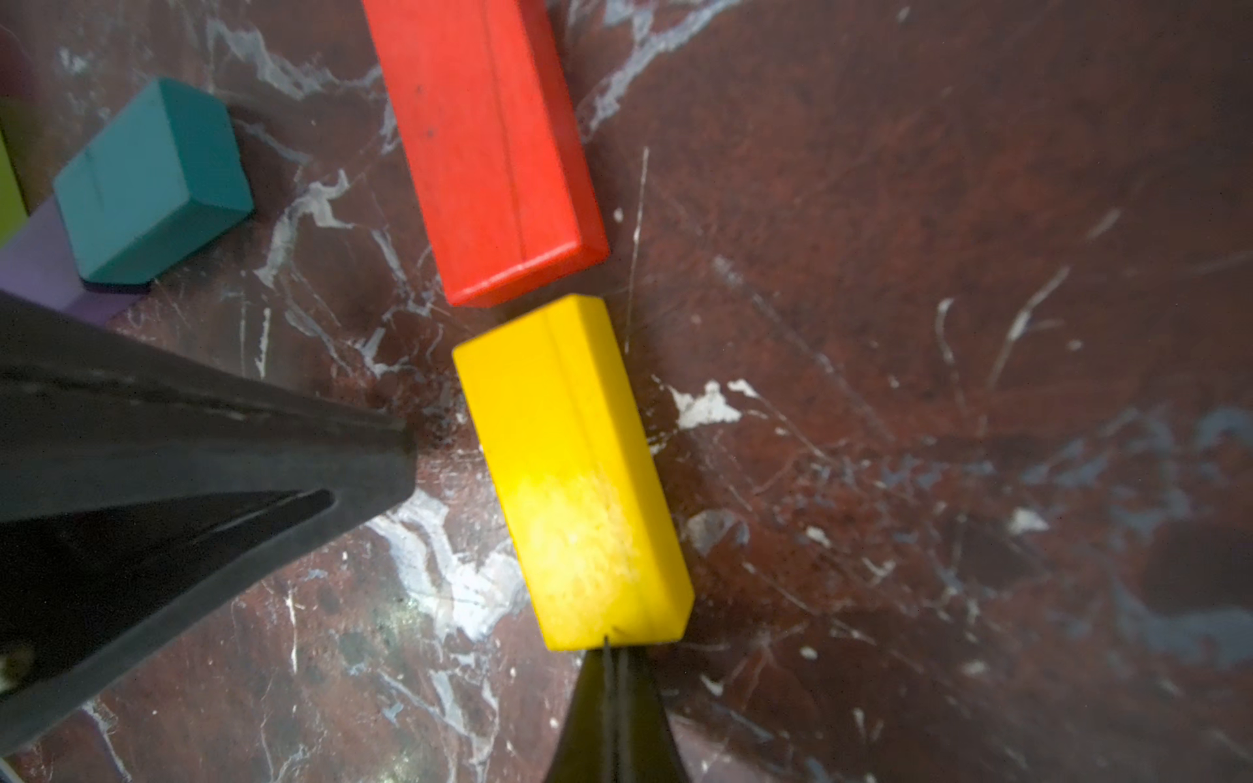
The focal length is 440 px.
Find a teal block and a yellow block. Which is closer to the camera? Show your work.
Teal block: pixel (154, 191), depth ≈ 11.0 cm
Yellow block: pixel (541, 370), depth ≈ 7.9 cm
Compare the depths: 7.9 < 11.0
Answer: yellow block
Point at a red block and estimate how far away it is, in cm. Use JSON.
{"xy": [472, 66], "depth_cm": 7.5}
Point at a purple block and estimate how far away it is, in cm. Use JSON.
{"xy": [98, 305], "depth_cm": 13.9}
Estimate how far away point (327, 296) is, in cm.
11.5
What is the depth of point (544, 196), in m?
0.07
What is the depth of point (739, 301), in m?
0.08
